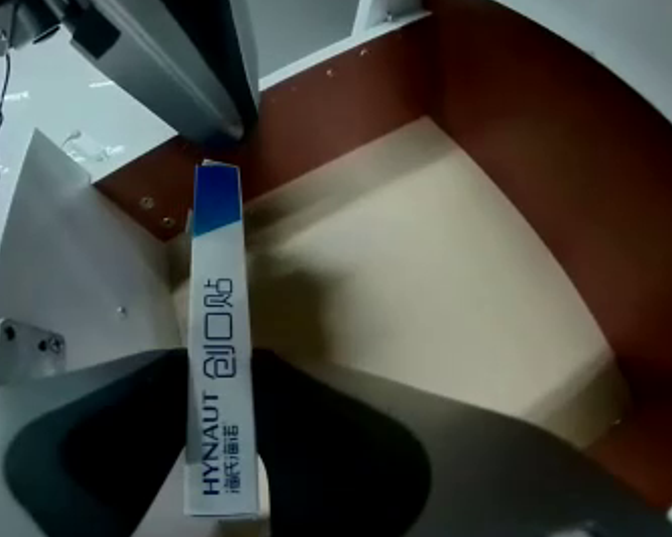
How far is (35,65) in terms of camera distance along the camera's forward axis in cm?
61.0

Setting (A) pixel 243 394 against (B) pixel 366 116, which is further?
(B) pixel 366 116

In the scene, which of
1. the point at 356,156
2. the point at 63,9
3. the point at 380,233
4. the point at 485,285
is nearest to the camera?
the point at 63,9

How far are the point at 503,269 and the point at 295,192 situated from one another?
170mm

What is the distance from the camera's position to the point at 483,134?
0.733ft

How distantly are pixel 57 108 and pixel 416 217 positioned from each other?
131.0cm

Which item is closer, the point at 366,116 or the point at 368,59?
the point at 368,59

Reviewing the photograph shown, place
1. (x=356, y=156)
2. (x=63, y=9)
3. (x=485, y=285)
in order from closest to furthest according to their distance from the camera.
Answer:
(x=63, y=9), (x=485, y=285), (x=356, y=156)

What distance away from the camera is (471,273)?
223 millimetres

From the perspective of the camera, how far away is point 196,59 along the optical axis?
0.273 feet

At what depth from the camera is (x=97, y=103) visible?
0.796 meters

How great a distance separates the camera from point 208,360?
0.341 ft

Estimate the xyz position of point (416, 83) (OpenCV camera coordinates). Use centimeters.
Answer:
(7.5, -14.6, 23.3)

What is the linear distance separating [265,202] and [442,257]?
0.488 feet

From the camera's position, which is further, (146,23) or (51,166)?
(51,166)

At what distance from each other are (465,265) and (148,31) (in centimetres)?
22.9

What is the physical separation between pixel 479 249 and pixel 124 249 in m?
0.257

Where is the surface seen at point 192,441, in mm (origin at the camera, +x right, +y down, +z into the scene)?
(-44, 62, 94)

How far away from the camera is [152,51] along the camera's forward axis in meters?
0.069

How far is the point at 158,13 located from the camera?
0.065 m

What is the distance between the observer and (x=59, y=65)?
67.5 cm

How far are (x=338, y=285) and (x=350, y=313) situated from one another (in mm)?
22

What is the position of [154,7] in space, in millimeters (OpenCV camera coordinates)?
(-53, -85, 64)
